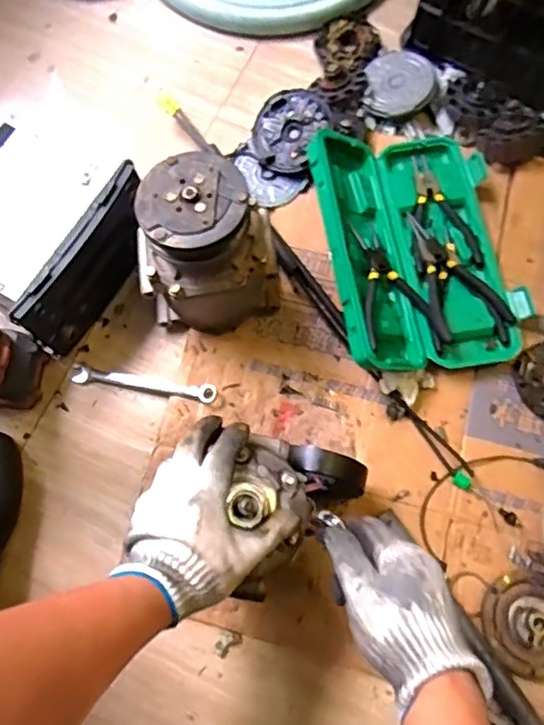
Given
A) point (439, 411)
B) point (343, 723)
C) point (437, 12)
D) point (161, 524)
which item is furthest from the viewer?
point (437, 12)

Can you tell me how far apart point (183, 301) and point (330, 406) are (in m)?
0.21

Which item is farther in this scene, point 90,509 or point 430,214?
point 430,214

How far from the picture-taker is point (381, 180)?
0.76m

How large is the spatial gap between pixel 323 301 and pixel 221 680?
430mm

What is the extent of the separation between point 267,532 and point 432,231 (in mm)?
438

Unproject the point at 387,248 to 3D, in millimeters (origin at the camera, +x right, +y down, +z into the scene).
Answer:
(133, -133, 720)

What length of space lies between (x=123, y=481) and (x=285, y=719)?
0.29 metres

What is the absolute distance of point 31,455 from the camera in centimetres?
67.3

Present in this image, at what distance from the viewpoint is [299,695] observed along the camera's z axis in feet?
2.04

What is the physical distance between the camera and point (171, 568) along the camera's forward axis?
0.45 meters

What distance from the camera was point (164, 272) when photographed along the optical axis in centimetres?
61.2

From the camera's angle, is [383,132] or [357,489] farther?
[383,132]

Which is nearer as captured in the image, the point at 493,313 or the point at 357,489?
the point at 357,489

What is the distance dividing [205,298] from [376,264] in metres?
0.20

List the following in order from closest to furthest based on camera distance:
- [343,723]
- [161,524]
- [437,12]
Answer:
[161,524]
[343,723]
[437,12]

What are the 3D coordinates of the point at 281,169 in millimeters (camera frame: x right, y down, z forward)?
(11, -247, 777)

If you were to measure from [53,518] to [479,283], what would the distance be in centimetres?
55.4

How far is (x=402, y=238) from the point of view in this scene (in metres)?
0.73

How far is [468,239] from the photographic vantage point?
743mm

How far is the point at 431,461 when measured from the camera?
0.68m

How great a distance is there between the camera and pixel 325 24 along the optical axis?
2.881 feet

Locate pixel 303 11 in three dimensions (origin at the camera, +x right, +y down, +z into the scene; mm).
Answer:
(44, -505, 876)
